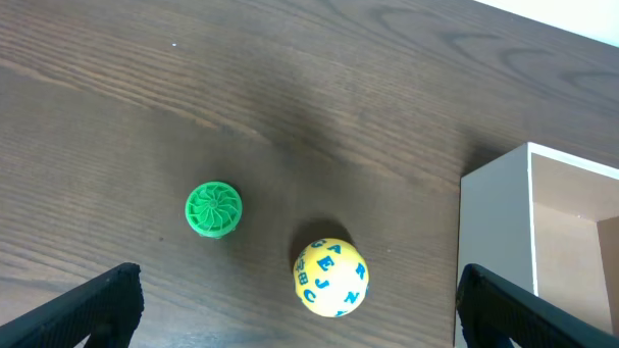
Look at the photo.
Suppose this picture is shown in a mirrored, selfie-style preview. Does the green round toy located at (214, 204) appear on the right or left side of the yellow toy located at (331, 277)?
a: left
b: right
b
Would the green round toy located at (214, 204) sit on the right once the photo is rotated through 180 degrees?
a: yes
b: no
a
